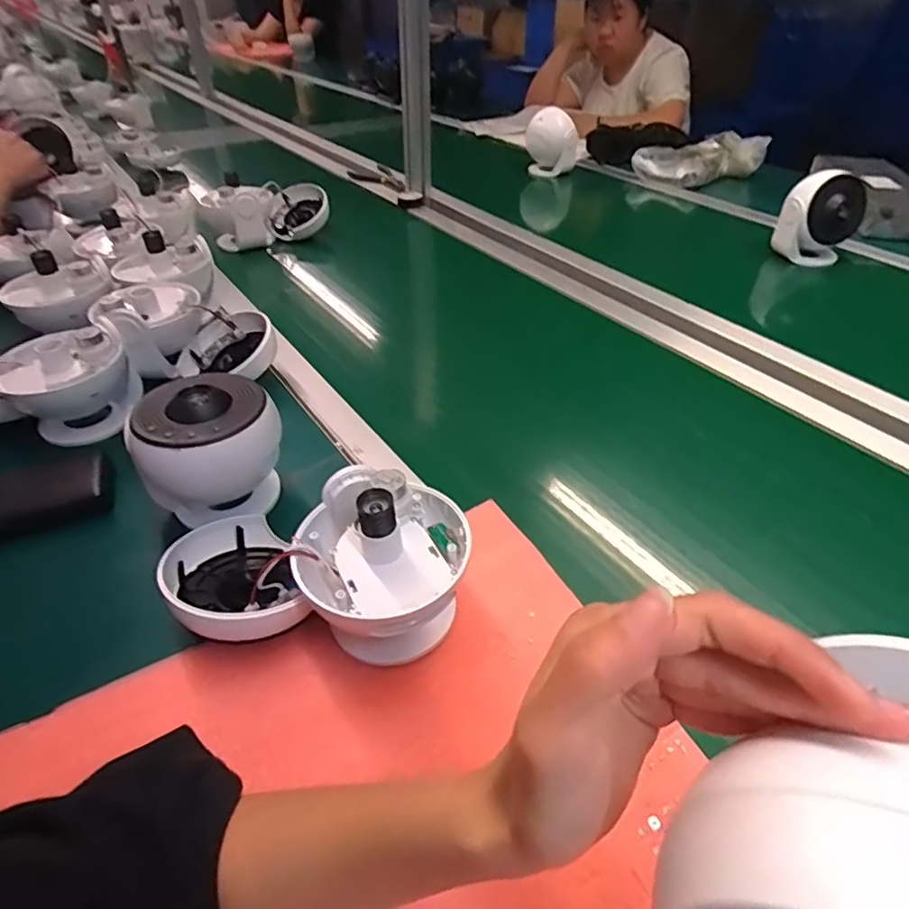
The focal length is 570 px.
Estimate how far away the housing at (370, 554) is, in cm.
39.5
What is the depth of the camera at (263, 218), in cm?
101.0
